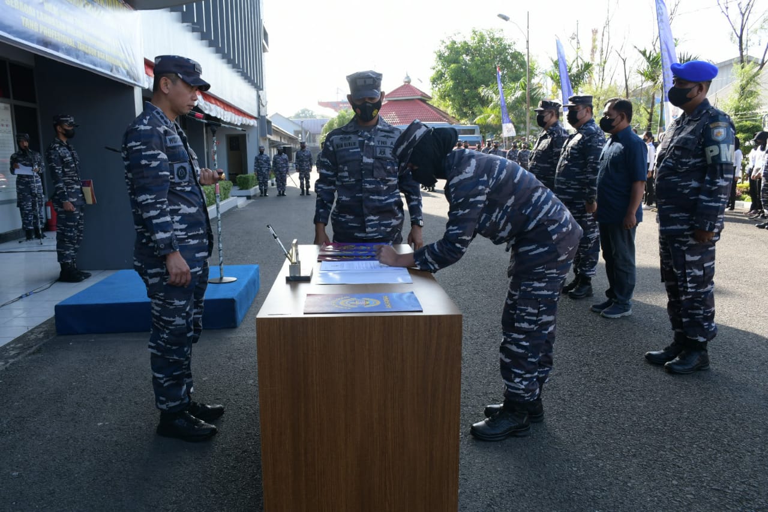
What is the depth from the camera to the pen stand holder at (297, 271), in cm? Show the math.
Opposite edges: (285, 277), (311, 277)
Actual size across the line of sight ≈ 12.0 cm
Apparent size = 311 - 285 = 26 px
Focal length ≈ 550 px
Depth = focal length * actual size / apparent size = 550 * 12.0 / 26 = 253.8 cm
